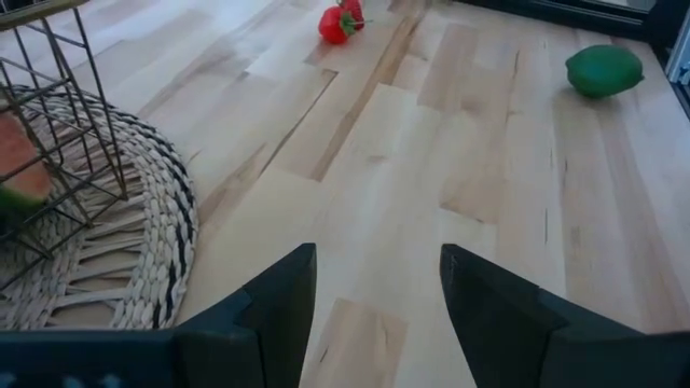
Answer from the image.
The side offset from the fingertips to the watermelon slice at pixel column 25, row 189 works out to 194mm left.
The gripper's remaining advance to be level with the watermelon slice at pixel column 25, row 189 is 89mm.
